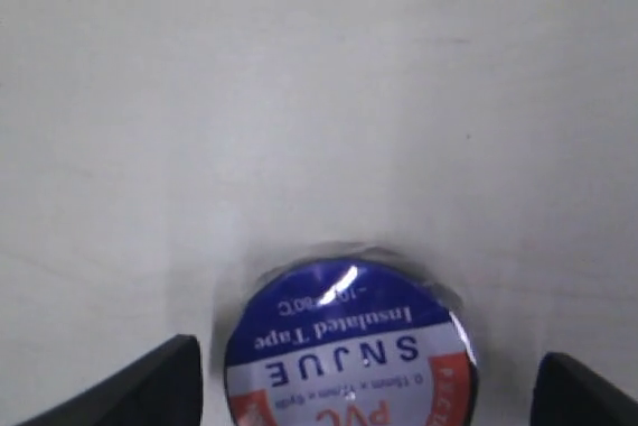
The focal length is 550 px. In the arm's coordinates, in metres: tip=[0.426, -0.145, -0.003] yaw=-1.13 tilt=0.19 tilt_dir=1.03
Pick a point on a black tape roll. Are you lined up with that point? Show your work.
Black tape roll: at (349, 382)
Where the gripper would land: (364, 402)
Gap right in the picture ≈ -0.003 m
Gap up in the picture ≈ 0.007 m
Picture right, in the arm's axes = (cos(yaw), sin(yaw)) = (cos(-1.13), sin(-1.13)) = (0.427, -0.904)
Picture up, in the arm's axes = (-sin(yaw), cos(yaw)) = (0.904, 0.427)
Move = gap right * picture right + gap up * picture up = -0.003 * (0.427, -0.904) + 0.007 * (0.904, 0.427) = (0.005, 0.006) m
Goal = tip + move = (0.426, -0.145) + (0.005, 0.006) = (0.431, -0.139) m
Distance to move = sqrt(0.005^2 + 0.006^2) = 0.008 m
Lined up (within 0.02 m)? 0.008 < 0.02, so yes
